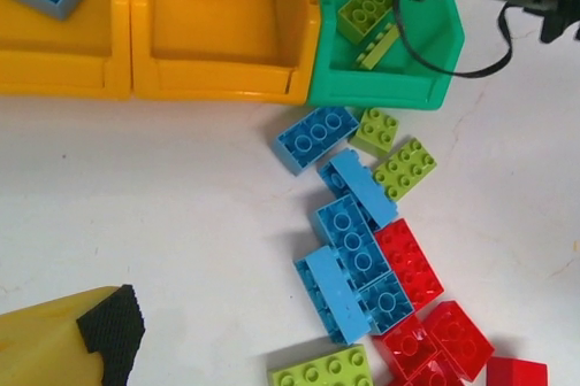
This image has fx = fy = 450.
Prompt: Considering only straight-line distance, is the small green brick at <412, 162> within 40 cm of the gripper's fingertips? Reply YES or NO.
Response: YES

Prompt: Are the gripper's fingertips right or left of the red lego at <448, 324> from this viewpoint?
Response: left

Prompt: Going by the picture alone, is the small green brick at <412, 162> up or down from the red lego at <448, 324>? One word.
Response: up

